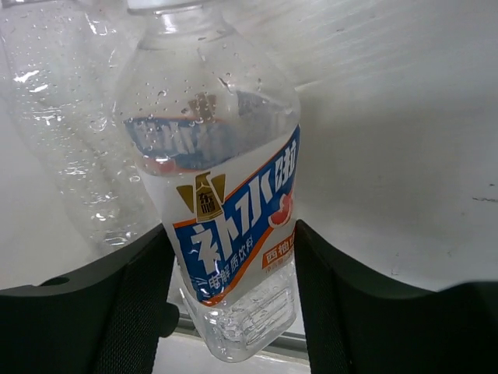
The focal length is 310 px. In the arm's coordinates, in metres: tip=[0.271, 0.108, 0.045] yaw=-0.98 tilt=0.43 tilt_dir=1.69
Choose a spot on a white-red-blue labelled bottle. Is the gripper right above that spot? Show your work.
White-red-blue labelled bottle: at (228, 194)
Where the gripper would land: (236, 225)
Gap right in the image ≈ 0.008 m, after correcting for the viewing angle (in raw pixels, the point is left of the landing spot)
Gap up in the image ≈ 0.041 m
Image right, in the arm's axes = (cos(yaw), sin(yaw)) = (cos(-0.98), sin(-0.98)) = (0.557, -0.830)
Image up, in the arm's axes = (-sin(yaw), cos(yaw)) = (0.830, 0.557)
Move = gap right * image right + gap up * image up = 0.008 * (0.557, -0.830) + 0.041 * (0.830, 0.557) = (0.038, 0.016) m
Goal = tip + move = (0.271, 0.108) + (0.038, 0.016) = (0.309, 0.124) m
Length of the move = sqrt(0.038^2 + 0.016^2) = 0.041 m
Lined up (within 0.02 m)? 0.041 >= 0.02, so no
